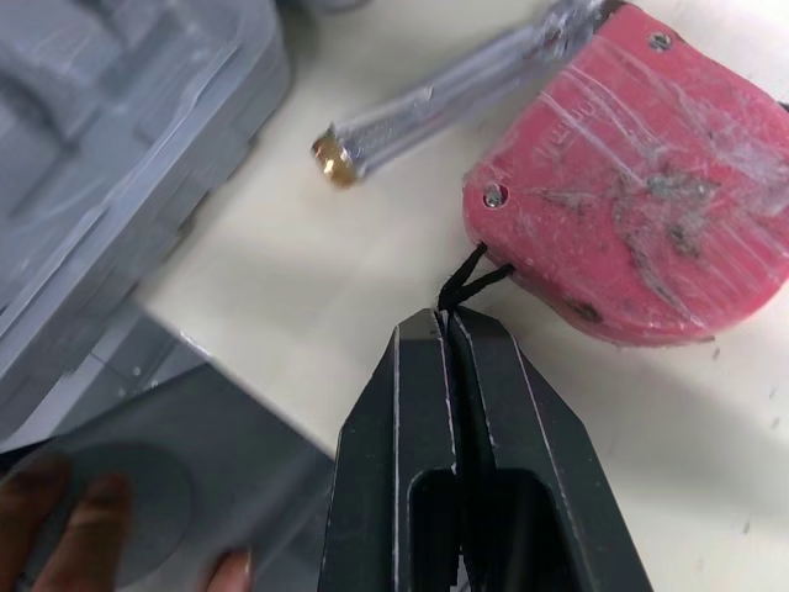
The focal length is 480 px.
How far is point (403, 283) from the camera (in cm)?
10.1
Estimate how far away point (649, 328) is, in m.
0.08
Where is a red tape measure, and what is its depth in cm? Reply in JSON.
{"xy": [629, 185], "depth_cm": 8.4}
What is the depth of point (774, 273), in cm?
7.9
